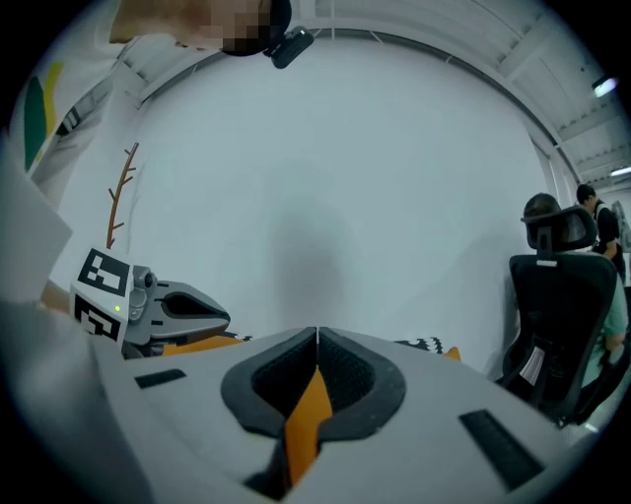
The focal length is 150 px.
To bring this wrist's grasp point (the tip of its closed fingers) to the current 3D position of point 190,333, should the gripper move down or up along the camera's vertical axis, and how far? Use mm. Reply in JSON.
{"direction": "down", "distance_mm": 46}

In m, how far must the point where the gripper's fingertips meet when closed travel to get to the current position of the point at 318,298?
0.421

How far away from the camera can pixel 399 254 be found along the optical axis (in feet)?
1.616

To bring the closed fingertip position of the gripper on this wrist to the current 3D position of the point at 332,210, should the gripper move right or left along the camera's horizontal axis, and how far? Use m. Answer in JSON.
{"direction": "right", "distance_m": 0.066}

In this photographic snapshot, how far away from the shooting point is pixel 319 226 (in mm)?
511

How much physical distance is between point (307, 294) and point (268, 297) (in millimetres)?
144

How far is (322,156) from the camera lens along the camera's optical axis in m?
0.510

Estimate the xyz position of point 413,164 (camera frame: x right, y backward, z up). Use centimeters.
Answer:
(39.2, -48.6, 34.7)

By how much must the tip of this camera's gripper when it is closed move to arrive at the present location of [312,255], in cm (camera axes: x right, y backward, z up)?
(-0.6, -40.6, 3.8)

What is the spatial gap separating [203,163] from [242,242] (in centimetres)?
44.7

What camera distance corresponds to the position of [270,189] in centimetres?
52.0

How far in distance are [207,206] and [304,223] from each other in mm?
428

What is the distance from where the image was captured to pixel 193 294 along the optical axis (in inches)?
6.82

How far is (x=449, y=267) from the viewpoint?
475mm

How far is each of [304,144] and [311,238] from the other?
15.00 inches

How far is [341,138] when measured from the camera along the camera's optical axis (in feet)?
1.656

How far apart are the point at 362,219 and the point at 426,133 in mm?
545

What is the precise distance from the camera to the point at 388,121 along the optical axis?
0.490 metres

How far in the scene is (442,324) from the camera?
47.3 cm

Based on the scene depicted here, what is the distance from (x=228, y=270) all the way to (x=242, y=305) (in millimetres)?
148

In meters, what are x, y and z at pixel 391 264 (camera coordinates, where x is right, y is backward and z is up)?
(0.270, -0.495, -0.047)

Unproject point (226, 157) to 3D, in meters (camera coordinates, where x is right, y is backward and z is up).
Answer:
(-0.392, -0.530, 0.412)
